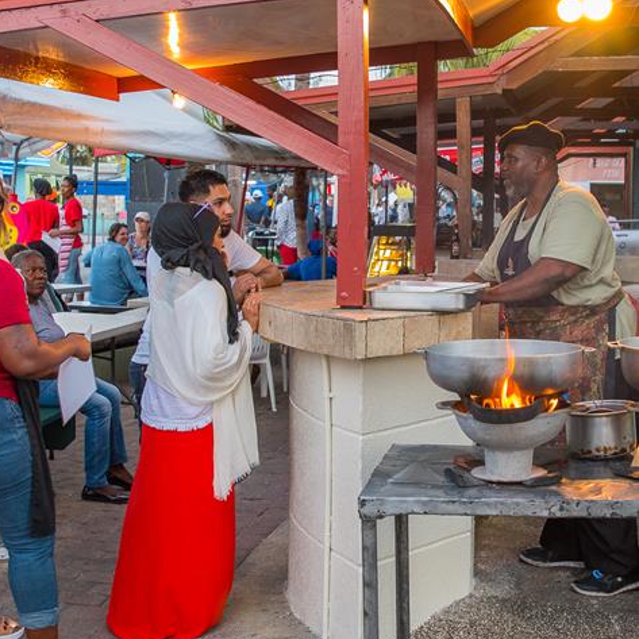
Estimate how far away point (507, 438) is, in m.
2.863
